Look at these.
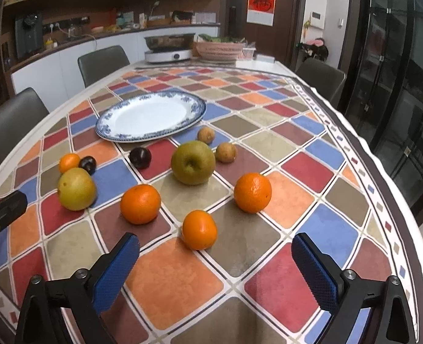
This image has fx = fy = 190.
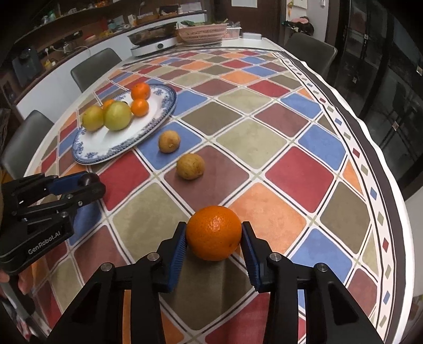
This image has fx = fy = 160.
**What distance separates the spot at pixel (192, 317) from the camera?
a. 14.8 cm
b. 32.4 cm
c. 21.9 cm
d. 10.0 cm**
d

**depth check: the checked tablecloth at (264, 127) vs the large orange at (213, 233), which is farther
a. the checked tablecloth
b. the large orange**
a

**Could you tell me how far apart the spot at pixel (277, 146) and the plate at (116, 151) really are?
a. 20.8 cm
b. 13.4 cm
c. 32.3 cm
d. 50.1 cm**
a

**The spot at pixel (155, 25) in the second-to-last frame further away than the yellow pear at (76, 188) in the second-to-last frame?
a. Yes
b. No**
a

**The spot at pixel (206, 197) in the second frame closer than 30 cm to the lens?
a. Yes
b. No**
a

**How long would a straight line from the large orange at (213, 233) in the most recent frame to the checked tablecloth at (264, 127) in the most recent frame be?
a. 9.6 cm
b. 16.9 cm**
b

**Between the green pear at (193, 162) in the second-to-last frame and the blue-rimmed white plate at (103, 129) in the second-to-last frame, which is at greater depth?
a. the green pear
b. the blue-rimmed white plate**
b

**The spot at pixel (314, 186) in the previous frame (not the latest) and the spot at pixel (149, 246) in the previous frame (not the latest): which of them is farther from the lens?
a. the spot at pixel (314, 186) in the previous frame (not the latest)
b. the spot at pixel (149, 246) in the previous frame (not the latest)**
a

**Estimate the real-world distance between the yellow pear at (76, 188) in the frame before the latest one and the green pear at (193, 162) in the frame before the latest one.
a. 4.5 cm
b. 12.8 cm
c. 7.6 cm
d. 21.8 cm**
b

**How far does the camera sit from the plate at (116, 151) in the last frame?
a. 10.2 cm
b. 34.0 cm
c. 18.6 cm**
c

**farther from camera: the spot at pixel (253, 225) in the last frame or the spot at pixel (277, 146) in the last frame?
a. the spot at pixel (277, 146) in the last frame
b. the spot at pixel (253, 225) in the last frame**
a

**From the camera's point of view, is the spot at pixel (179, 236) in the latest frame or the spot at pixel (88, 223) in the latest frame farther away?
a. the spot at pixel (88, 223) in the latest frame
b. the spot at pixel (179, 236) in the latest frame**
a

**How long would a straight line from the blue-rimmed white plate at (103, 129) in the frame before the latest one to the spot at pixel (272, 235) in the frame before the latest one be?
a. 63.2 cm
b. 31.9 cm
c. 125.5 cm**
b

